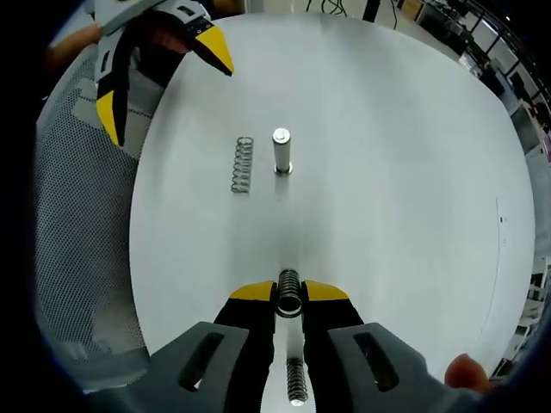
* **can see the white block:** no
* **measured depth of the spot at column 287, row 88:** 183 mm
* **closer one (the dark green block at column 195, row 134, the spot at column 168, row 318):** dark green block not visible
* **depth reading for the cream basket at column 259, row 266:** cream basket not visible
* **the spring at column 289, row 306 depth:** 96 mm
